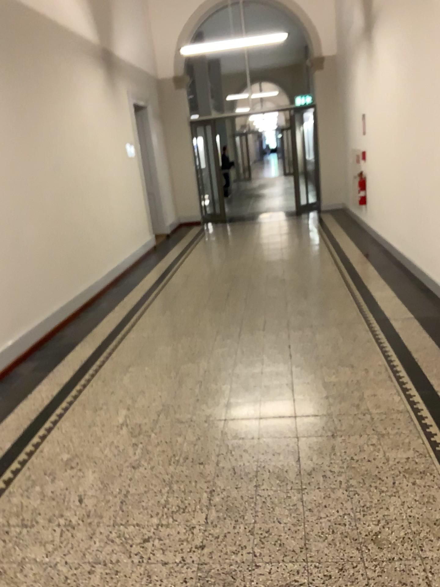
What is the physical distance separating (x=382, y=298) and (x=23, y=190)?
132 inches

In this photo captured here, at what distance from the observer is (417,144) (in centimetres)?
464

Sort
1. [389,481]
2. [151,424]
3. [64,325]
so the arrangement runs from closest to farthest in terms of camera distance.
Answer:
1. [389,481]
2. [151,424]
3. [64,325]

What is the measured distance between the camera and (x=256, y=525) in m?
2.00

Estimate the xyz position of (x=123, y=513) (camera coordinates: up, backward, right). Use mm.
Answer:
(-964, -2148, -422)

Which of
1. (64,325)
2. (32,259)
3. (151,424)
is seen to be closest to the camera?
(151,424)

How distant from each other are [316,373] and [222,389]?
0.62 meters

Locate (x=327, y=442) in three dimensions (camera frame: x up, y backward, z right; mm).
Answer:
(-753, -2469, 534)

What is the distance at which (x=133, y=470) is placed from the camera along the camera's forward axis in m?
2.44

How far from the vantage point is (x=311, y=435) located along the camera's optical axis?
254 cm

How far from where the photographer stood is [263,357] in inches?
139

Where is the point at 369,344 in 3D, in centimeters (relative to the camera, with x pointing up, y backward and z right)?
(-38, -359, 108)

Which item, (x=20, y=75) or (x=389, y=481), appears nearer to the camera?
(x=389, y=481)

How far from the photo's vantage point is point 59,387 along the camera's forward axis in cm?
344

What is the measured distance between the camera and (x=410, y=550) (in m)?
1.80

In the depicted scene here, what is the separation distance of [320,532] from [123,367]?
2095 millimetres

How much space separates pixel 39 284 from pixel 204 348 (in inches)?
67.1

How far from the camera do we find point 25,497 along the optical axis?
2.34 meters

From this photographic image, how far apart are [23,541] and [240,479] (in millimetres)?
960

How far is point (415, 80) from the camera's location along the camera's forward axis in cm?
460

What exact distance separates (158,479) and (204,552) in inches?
20.4

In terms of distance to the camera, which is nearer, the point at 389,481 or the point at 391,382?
the point at 389,481
